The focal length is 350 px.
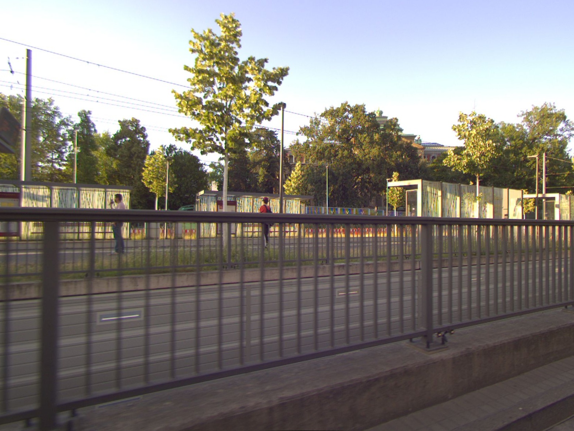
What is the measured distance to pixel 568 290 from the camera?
378 cm

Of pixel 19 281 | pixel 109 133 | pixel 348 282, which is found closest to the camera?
pixel 19 281

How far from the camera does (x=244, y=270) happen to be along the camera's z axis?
7.52 meters

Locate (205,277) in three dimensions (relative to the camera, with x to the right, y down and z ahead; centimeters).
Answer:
(-162, 118, 712)

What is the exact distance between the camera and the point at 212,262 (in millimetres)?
8378

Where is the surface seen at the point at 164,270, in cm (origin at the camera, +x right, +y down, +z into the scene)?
(-241, 105, 712)

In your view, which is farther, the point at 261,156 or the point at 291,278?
the point at 261,156

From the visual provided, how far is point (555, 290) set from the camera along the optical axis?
144 inches

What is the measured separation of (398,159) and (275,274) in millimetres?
55533

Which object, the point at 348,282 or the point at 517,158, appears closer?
the point at 348,282

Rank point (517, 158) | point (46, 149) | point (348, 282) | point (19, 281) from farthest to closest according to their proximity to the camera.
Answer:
point (517, 158) > point (46, 149) > point (348, 282) > point (19, 281)

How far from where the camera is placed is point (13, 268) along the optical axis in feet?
23.7

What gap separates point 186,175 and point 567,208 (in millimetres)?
50155

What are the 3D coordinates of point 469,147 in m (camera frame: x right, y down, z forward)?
(7.10, -2.55, 13.34)

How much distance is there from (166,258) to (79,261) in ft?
6.15

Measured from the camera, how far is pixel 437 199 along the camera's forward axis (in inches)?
570

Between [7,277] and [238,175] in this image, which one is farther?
[238,175]

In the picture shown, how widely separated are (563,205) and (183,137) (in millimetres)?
21188

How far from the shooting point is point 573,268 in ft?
12.4

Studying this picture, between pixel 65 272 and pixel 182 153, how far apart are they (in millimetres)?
55538

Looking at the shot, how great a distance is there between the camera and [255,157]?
3136 inches

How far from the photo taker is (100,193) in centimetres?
1982

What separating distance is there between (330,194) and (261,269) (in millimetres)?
62841
